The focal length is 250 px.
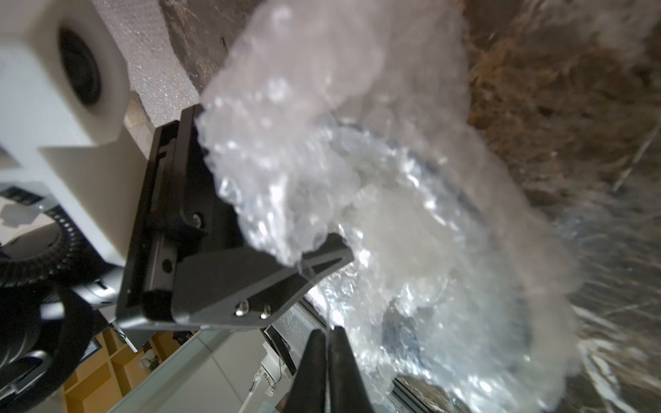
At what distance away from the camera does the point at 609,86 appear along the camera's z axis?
7.2 centimetres

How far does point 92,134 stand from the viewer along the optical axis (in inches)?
2.74

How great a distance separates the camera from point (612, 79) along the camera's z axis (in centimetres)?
7.1

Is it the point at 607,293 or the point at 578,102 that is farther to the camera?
the point at 607,293

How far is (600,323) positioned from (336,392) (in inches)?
4.85

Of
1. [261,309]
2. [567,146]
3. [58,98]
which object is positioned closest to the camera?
[58,98]

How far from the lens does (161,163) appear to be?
0.127 meters

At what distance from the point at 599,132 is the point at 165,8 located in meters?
0.319

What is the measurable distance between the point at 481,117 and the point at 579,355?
0.122 meters

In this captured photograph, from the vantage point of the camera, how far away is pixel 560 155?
87 millimetres

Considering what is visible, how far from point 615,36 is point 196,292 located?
152mm

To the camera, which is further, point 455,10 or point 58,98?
point 455,10

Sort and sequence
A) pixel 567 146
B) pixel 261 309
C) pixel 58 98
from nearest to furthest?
1. pixel 58 98
2. pixel 567 146
3. pixel 261 309

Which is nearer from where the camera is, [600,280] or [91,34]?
[91,34]

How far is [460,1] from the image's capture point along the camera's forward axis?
8.3cm

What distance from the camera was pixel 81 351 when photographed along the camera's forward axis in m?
0.130

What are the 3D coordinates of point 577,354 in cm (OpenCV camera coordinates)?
(12.2, 6.8, 12.4)

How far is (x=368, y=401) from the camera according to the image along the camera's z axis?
6.4cm

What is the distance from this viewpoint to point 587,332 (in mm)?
115

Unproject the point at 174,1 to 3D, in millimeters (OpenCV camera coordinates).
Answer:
(-136, -166, 207)

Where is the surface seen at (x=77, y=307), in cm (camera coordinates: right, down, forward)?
(-13.0, 4.8, 12.4)

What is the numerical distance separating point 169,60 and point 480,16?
1.071 feet

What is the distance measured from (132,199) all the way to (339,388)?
11.7cm
